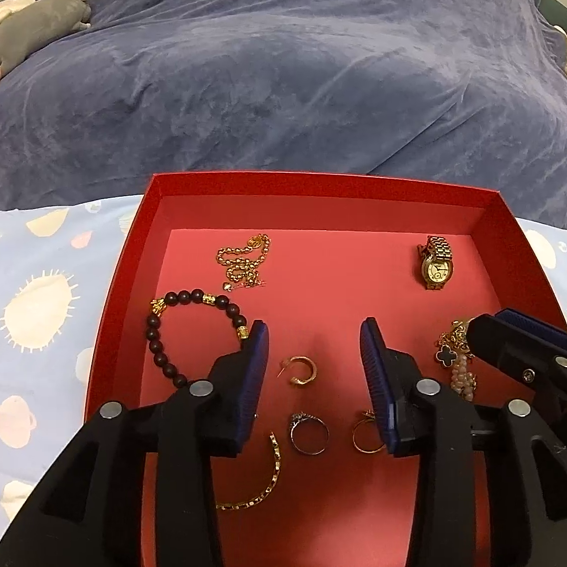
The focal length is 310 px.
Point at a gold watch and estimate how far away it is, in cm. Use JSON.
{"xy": [436, 262], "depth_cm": 19.2}
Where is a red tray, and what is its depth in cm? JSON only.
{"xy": [320, 193], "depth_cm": 19.2}
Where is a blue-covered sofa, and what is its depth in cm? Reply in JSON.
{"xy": [289, 56], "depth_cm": 50.7}
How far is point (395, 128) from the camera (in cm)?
59.2
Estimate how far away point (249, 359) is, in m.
0.09
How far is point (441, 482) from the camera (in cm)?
4.5
